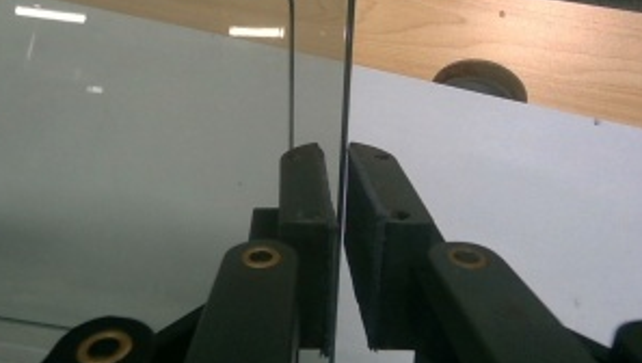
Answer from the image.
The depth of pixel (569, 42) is 27.3 centimeters.
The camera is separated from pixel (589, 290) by 18.8 centimeters.
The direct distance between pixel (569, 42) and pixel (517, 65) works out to 3.5 centimeters.
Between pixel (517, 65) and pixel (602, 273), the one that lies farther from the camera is pixel (517, 65).
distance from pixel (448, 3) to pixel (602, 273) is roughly 18.2 centimeters
